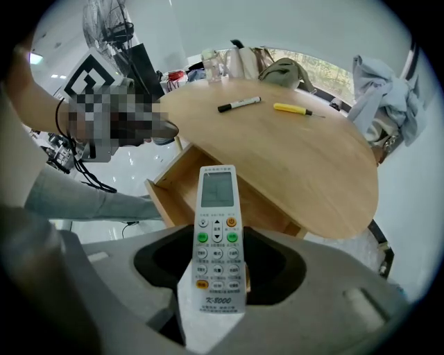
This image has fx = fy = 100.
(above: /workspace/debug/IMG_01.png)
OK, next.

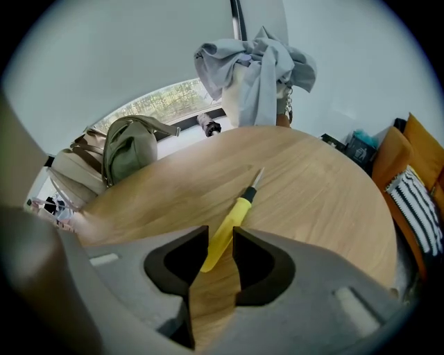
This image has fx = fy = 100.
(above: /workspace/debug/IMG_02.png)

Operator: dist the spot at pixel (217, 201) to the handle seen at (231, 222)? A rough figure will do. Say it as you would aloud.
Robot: Four centimetres.
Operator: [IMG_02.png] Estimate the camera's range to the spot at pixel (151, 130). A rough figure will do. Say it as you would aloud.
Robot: Thirty centimetres.
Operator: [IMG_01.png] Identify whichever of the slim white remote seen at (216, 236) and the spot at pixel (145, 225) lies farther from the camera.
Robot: The spot at pixel (145, 225).
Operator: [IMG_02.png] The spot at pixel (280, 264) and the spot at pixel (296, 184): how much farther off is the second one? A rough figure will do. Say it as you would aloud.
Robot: Ten centimetres.
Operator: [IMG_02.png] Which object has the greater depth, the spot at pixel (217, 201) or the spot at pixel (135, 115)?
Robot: The spot at pixel (135, 115).
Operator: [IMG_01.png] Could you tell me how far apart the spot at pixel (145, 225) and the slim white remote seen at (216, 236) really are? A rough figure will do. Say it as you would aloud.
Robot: Eighty-three centimetres.
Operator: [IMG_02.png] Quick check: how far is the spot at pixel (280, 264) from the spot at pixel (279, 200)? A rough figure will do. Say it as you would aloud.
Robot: Ten centimetres.
